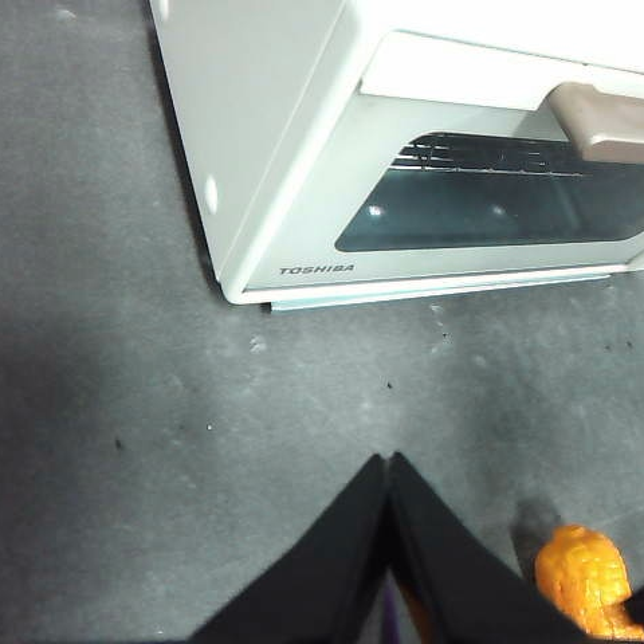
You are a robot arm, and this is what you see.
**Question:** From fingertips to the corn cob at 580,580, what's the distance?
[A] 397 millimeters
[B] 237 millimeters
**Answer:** B

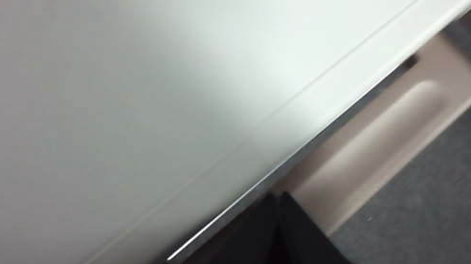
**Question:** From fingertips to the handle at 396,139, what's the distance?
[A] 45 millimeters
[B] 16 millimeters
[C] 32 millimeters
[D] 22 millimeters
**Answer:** A

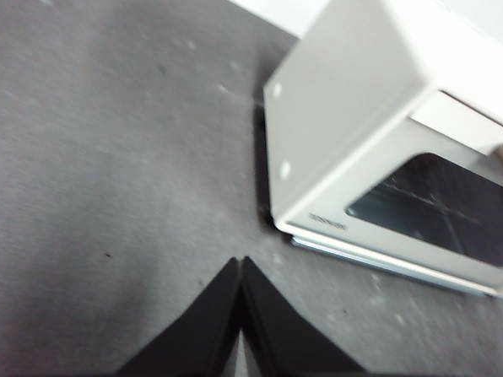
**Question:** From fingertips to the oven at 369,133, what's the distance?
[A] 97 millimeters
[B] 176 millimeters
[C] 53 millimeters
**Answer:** B

